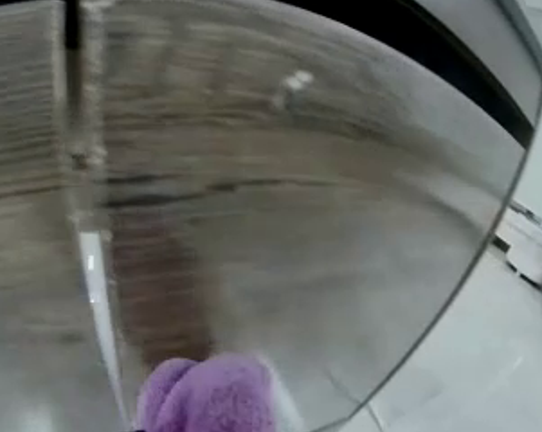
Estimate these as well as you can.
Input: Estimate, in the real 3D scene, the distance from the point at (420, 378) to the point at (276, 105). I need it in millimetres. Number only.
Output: 1040
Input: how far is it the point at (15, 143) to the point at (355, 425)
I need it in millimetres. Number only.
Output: 836
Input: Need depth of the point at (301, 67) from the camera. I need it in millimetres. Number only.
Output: 102
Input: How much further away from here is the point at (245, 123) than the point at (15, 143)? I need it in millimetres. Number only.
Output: 41
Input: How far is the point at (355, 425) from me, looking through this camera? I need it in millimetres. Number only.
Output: 602
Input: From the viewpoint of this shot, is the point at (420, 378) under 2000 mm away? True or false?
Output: True
